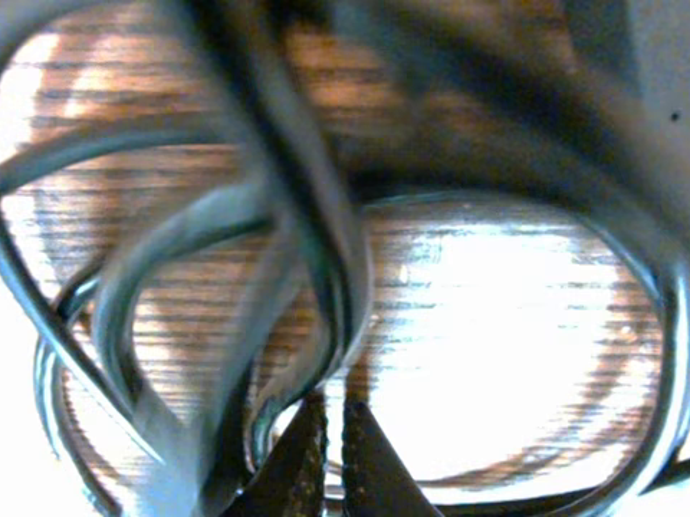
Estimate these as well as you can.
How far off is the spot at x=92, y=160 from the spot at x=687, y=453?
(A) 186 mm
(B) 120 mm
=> B
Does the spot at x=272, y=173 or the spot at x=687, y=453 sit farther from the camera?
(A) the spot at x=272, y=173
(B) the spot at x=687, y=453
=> B
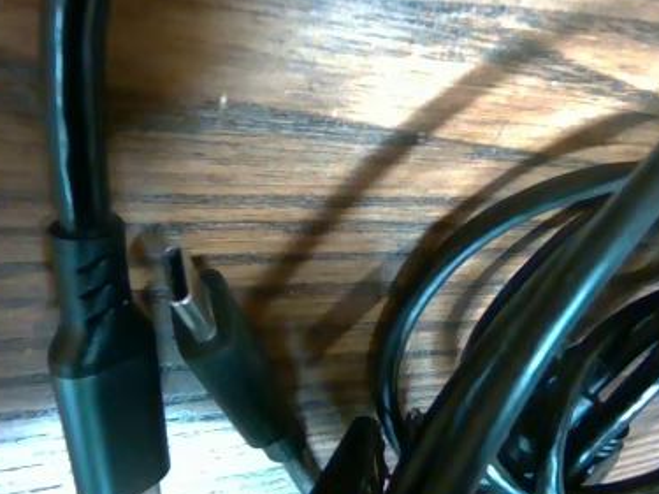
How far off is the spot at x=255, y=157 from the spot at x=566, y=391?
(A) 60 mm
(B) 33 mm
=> A
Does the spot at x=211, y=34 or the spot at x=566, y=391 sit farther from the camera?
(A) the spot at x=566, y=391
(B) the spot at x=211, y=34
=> A
